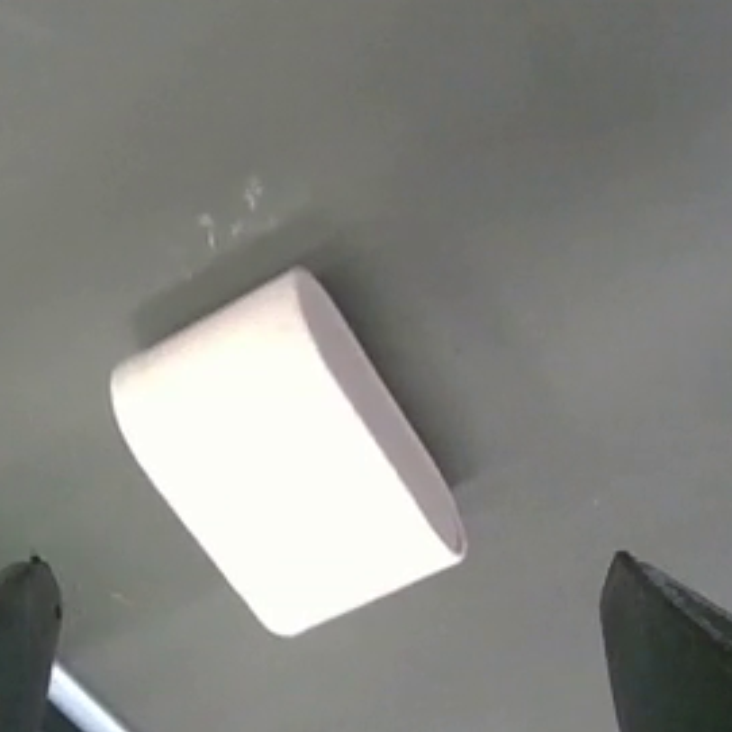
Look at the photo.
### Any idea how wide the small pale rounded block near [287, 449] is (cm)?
Approx. 4.9 centimetres

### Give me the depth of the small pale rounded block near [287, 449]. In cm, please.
Approx. 20.5 centimetres

